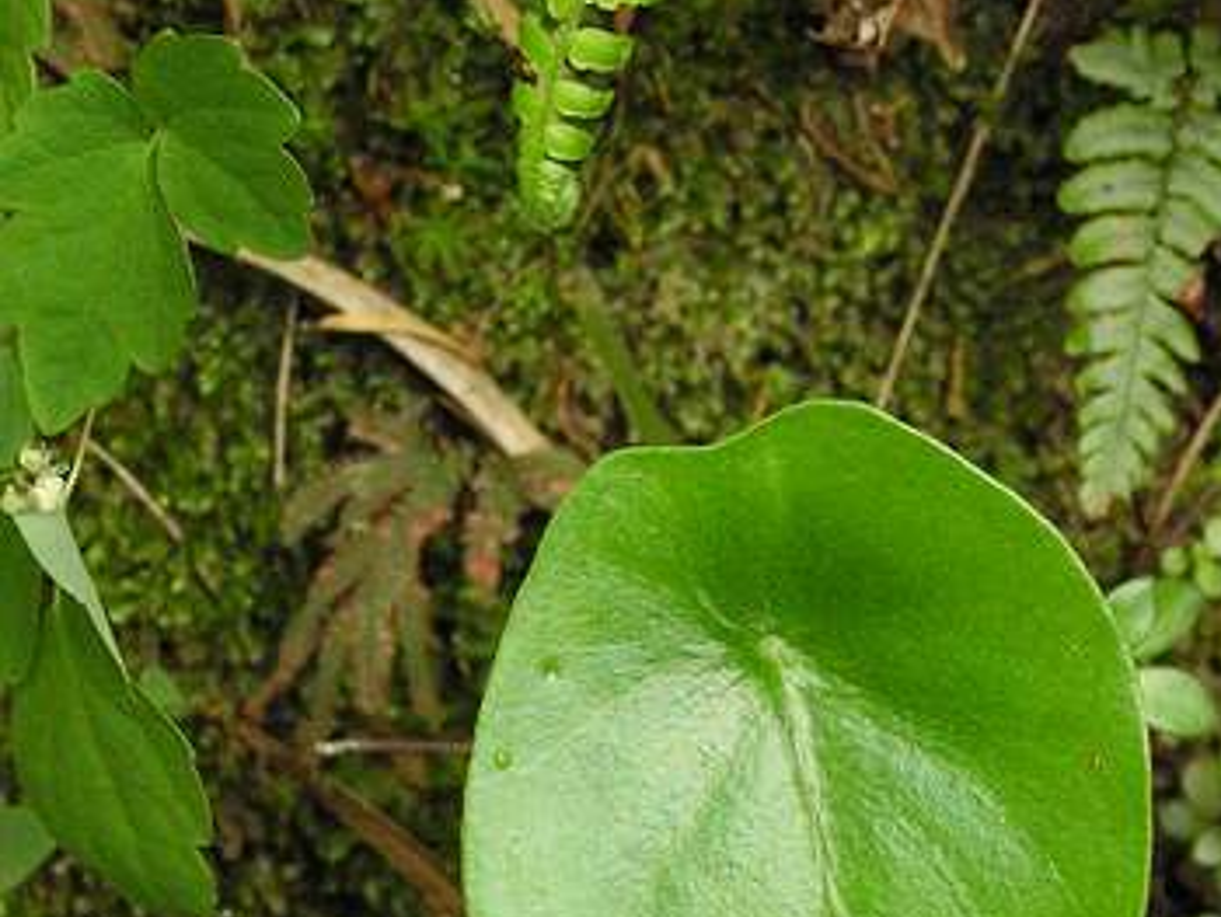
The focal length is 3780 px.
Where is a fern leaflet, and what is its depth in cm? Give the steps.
Pixel: (1149, 231)
Endpoints: (1104, 510), (1180, 36)
Apparent span = sqrt((1180 - 1104)**2 + (510 - 36)**2) = 480 px
True span ~ 4.7 cm
Depth = focal length * true span / apparent span = 3780 * 4.7 / 480 = 37.0 cm
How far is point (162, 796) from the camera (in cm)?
33.0
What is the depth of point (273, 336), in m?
0.38
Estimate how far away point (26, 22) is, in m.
0.31
